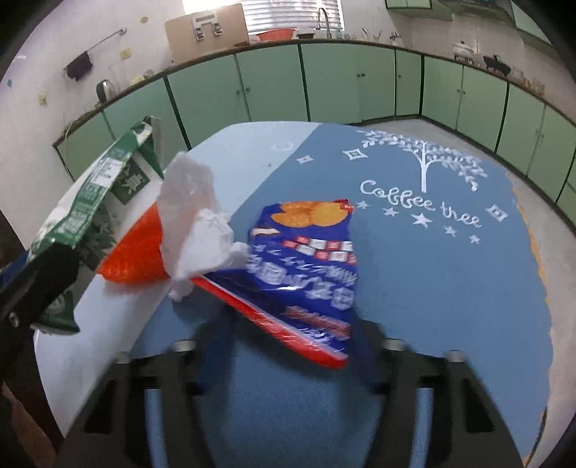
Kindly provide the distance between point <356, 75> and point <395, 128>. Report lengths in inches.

~22.9 inches

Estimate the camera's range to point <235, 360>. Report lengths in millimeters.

~118 millimeters

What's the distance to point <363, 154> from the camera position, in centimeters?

~25.5 centimeters

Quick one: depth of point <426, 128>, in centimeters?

~160.0 centimeters

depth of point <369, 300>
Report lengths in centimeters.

~13.2 centimeters

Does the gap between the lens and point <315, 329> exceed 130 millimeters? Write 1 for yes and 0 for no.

0

